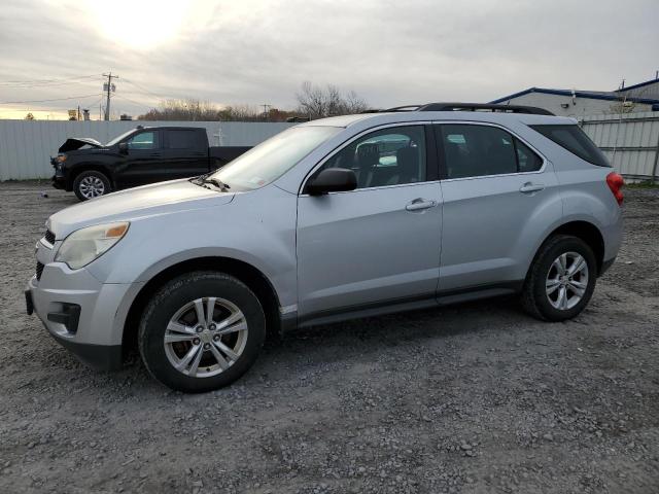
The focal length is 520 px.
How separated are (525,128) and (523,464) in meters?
2.71

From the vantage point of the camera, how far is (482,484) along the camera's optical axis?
2391mm

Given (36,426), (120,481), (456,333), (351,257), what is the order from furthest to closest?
(456,333)
(351,257)
(36,426)
(120,481)

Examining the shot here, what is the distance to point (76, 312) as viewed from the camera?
2932 mm

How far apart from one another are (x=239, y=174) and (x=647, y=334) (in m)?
3.48

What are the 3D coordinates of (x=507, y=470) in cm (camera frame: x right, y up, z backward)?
(86, -108, -248)

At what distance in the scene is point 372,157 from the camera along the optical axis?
3.65m

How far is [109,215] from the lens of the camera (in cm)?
310

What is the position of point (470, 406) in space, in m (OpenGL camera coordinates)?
(0.84, -0.95, -3.07)

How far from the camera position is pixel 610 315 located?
4.61m

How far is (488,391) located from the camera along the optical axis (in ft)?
10.6

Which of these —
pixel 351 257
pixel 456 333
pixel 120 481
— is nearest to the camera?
pixel 120 481

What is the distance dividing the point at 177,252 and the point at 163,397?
3.04 ft

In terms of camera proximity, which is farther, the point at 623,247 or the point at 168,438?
the point at 623,247

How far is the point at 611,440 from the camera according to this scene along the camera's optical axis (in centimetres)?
272

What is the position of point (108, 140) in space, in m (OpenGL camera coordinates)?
(-8.77, 4.23, -20.45)

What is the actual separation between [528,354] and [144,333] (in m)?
2.67

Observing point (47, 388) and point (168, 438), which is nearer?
point (168, 438)

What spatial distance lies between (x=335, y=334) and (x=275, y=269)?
3.73ft

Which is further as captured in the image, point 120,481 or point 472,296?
point 472,296

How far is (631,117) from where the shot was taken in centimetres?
1605

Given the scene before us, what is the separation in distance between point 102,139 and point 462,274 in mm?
19726

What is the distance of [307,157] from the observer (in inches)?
137
